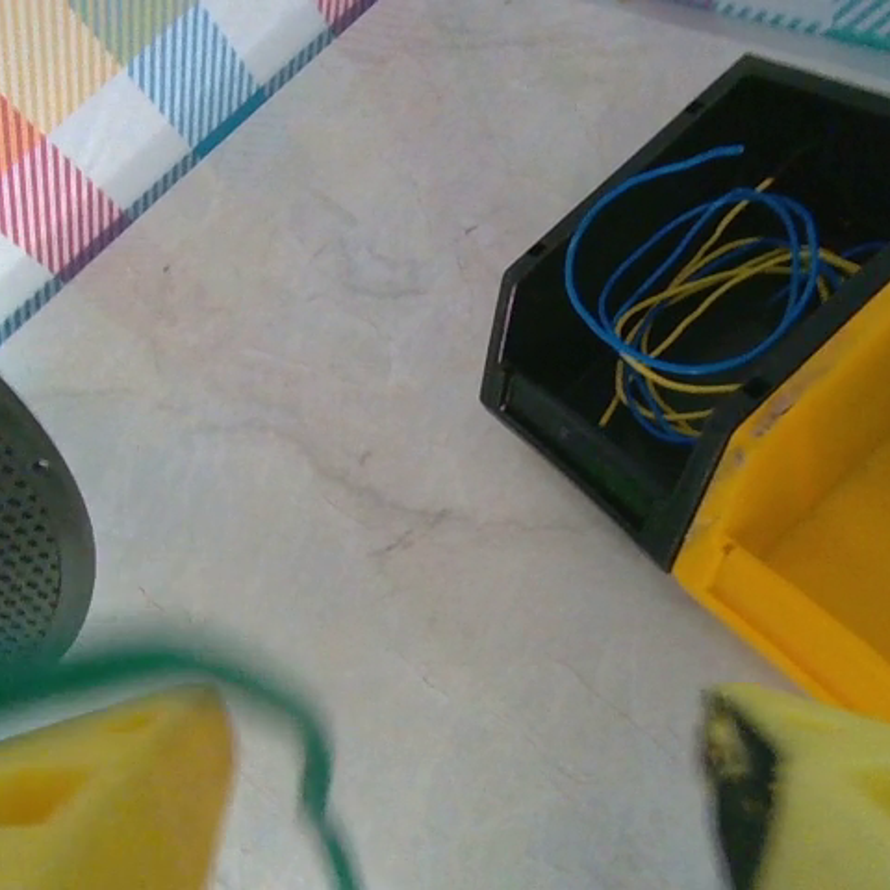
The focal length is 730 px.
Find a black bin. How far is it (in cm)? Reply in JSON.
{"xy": [885, 171], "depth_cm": 27.4}
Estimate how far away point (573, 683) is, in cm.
28.9
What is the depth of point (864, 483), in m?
0.28
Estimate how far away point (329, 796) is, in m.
0.31
